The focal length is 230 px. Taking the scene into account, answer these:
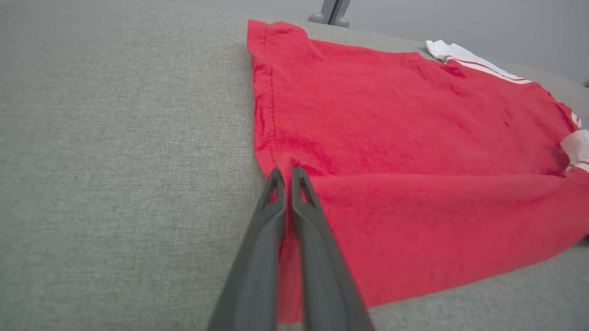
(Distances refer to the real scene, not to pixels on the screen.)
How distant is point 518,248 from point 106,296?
0.897 ft

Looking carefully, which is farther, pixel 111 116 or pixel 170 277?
pixel 111 116

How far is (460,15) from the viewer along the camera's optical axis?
1.896ft

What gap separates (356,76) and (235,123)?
0.140 meters

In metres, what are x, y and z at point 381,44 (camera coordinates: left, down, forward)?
(-0.118, -0.154, 0.299)

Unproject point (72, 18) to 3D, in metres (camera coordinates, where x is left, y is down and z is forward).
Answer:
(0.233, -0.149, 0.223)

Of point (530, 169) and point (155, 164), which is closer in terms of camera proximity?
point (155, 164)

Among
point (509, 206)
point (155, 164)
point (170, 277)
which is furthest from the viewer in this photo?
point (509, 206)

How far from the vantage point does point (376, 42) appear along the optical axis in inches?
11.72

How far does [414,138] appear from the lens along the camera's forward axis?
20.3 centimetres

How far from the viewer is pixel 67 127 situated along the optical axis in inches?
5.95

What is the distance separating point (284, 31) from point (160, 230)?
8.27 inches

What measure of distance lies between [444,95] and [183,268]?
0.963 ft

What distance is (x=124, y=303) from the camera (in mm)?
109

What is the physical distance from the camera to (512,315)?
144 mm

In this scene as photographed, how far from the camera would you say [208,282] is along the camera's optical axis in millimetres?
121

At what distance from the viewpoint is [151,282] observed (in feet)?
0.380

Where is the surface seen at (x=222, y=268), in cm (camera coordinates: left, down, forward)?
(4.0, 6.1, 12.5)

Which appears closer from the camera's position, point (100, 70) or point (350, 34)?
point (100, 70)

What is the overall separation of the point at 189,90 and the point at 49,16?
20.0cm

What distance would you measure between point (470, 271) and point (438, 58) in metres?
0.278

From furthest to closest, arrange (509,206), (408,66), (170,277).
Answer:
(408,66)
(509,206)
(170,277)

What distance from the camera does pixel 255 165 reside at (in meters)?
0.160
